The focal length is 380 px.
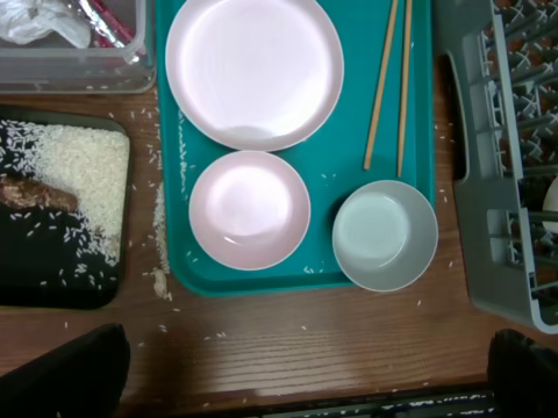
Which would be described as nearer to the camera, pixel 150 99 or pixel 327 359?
pixel 150 99

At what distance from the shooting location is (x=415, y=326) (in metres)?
0.453

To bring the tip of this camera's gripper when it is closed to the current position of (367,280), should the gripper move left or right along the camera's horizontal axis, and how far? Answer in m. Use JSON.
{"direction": "right", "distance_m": 0.093}

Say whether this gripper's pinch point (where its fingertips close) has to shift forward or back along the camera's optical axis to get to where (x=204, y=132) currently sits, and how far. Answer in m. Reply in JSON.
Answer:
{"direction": "forward", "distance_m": 0.300}

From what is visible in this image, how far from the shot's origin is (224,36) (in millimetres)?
409

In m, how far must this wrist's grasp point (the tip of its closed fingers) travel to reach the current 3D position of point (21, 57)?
0.325

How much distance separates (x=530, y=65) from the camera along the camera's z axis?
0.444 m

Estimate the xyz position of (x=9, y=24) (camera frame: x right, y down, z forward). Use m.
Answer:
(-0.247, -0.170, 0.368)

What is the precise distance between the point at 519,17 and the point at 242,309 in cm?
47.6

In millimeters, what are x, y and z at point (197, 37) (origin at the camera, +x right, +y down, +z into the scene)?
(-85, -179, 402)

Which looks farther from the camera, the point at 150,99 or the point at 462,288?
the point at 462,288

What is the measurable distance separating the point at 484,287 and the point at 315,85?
30.7 centimetres

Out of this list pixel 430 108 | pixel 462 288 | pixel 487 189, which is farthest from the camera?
pixel 462 288

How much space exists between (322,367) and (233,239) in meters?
0.188

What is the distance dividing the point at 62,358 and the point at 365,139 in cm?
40.1

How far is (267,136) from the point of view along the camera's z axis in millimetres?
418

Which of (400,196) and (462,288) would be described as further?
(462,288)

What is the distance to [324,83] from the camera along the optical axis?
0.420 metres

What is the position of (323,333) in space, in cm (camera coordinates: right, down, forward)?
(5.3, 14.8, 44.2)

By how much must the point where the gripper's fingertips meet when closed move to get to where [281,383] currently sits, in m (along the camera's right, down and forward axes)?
(-0.003, 0.170, 0.345)

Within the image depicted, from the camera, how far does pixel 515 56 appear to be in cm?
44.1

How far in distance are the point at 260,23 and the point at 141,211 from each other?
0.789 feet

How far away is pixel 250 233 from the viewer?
1.366ft

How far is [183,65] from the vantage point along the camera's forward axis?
1.309ft

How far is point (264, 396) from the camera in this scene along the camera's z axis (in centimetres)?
43.8

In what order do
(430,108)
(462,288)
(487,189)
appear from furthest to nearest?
(462,288) > (430,108) > (487,189)

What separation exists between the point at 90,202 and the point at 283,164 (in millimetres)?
203
